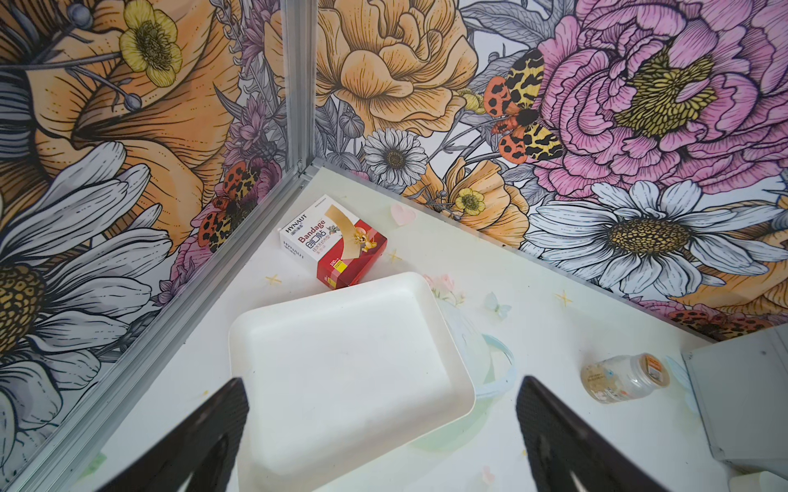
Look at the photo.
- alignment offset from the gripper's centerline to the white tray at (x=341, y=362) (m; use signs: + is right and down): [-0.059, 0.213]
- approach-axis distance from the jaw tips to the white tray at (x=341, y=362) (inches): 7.6
